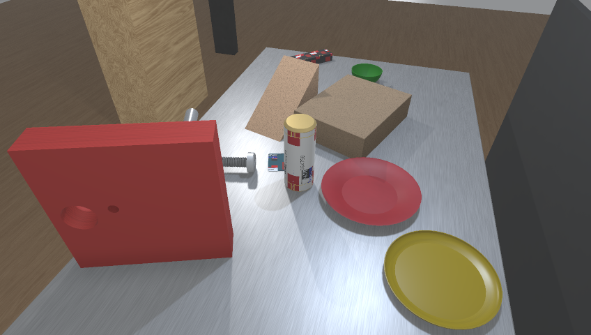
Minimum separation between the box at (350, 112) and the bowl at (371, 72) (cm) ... 4.6
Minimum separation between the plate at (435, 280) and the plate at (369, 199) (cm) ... 2.0
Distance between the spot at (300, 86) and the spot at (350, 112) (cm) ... 13.1
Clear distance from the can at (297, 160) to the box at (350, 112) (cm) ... 9.5
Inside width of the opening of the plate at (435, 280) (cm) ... 15.5
